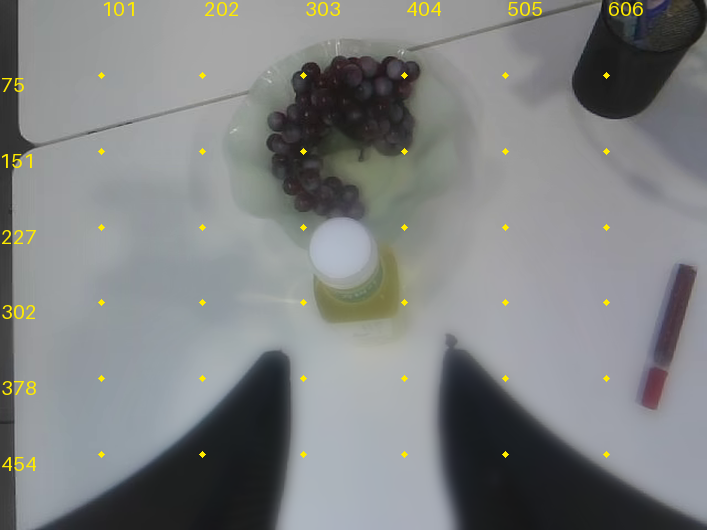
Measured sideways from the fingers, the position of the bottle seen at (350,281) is 0.6 cm left.
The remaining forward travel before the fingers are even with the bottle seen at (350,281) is 19.0 cm.
